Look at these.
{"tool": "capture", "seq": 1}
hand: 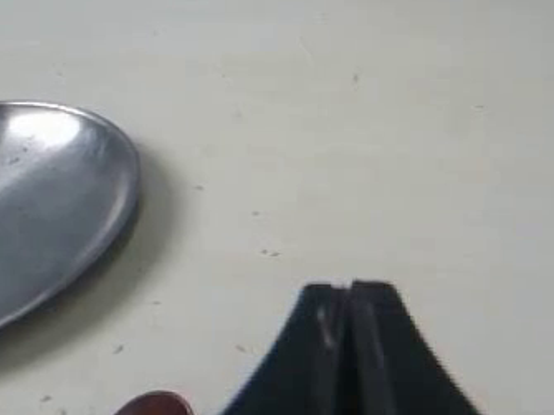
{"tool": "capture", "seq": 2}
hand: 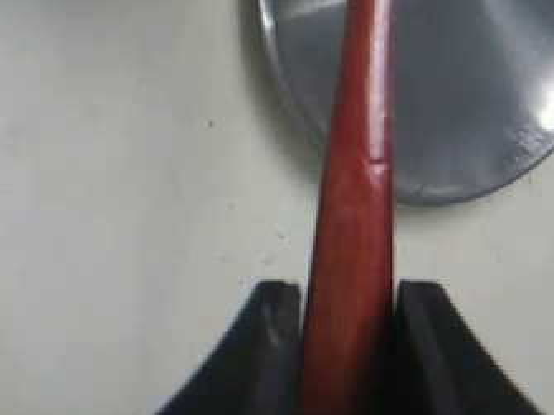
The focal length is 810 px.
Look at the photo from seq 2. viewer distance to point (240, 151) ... 29.5 cm
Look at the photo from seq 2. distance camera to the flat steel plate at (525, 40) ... 33.9 cm
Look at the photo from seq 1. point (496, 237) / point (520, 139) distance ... 8.8 cm
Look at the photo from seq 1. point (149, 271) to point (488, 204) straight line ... 17.3 cm
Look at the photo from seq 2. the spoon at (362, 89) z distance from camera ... 11.7 cm
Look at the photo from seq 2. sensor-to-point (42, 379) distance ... 28.9 cm
